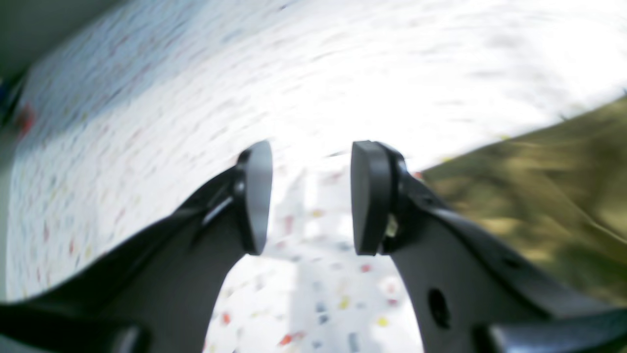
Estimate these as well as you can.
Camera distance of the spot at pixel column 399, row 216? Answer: Looks like 3.4 inches.
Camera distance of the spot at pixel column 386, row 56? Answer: Looks like 11.1 inches.
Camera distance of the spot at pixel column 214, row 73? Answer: Looks like 14.2 inches.
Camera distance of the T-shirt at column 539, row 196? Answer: Looks like 7.9 inches.
